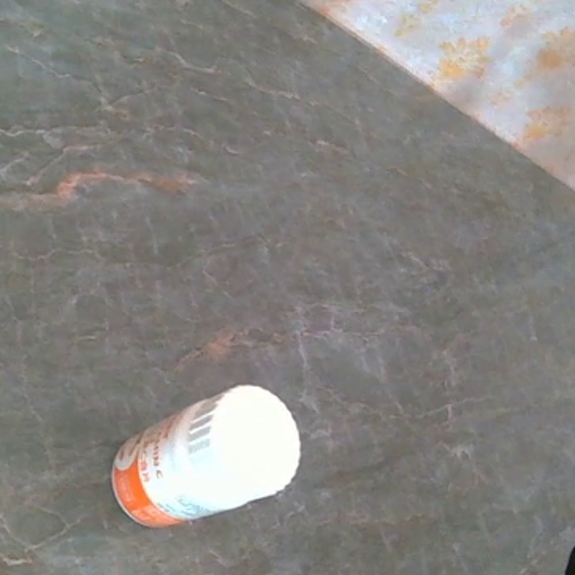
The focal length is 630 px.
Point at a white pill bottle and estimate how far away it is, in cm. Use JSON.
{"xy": [206, 456], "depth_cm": 22.1}
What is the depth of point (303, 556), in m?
0.32
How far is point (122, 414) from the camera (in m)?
0.29
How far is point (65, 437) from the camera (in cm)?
27.1
